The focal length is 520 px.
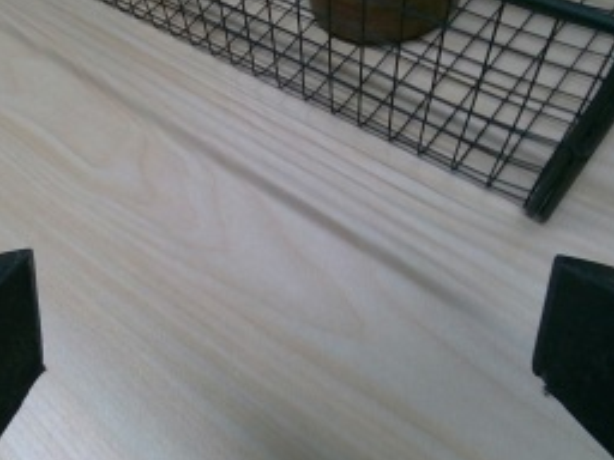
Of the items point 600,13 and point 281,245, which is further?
point 281,245

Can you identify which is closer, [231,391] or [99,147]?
[231,391]

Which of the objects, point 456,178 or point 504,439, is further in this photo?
point 456,178

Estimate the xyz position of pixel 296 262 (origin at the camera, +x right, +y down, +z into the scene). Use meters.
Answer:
(-0.005, 0.011, 0.183)

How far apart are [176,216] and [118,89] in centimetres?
7.9

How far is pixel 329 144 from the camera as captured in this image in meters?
0.208

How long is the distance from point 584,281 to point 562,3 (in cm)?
6.9

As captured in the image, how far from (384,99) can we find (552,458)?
13.6 centimetres

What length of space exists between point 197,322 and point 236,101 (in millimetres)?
100

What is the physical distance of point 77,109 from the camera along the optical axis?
0.746 ft

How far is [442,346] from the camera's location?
166 millimetres

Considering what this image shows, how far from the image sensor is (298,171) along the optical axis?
202 mm

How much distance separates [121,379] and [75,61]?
16.4 centimetres

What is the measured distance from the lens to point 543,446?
151mm

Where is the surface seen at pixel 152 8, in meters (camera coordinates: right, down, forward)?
(-0.079, -0.114, 0.258)

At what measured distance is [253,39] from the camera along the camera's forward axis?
0.791 feet

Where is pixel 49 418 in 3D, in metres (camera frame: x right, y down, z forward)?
(-0.084, 0.061, 0.159)

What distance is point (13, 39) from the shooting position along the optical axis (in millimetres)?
255

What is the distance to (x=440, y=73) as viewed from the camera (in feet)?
0.725

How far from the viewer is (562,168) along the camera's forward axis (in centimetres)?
15.9

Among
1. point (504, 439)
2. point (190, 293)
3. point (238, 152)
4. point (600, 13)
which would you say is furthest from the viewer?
point (238, 152)

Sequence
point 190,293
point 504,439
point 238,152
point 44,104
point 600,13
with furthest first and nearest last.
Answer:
1. point 44,104
2. point 238,152
3. point 190,293
4. point 504,439
5. point 600,13

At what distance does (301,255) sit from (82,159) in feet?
0.344
